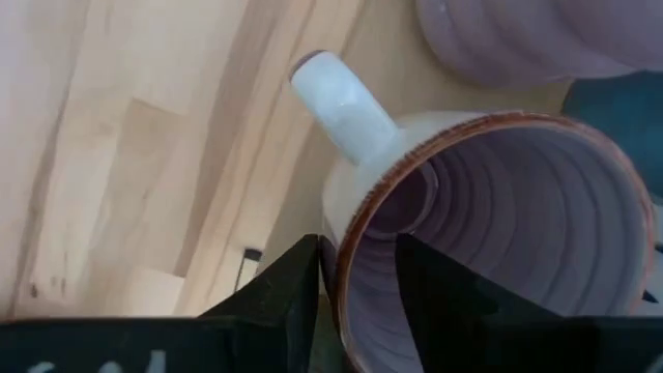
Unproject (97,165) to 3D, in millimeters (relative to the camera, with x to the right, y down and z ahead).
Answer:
(-203, -20, 293)

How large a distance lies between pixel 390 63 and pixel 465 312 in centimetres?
28.4

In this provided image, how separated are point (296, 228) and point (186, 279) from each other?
0.388ft

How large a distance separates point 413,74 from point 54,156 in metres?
0.327

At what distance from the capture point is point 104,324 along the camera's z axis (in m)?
0.035

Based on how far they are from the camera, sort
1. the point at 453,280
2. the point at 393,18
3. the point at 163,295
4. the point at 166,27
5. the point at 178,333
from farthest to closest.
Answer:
1. the point at 163,295
2. the point at 393,18
3. the point at 166,27
4. the point at 453,280
5. the point at 178,333

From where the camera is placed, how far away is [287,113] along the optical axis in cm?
30.6

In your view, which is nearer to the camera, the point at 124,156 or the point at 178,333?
the point at 178,333

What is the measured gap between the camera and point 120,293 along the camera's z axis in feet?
1.057

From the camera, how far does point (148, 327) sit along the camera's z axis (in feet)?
0.114

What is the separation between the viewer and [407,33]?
30.5cm

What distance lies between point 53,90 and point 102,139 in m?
0.051

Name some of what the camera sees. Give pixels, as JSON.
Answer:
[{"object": "pale lilac mug", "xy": [487, 208]}, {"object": "handle", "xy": [337, 98]}, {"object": "ridged lilac mug", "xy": [518, 42]}]

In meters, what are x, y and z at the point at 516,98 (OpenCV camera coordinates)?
(0.187, -0.089, 0.333)

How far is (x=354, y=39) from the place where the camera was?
30.0cm

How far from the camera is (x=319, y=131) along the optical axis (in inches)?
12.38

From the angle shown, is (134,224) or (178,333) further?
(134,224)

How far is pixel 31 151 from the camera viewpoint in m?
0.283
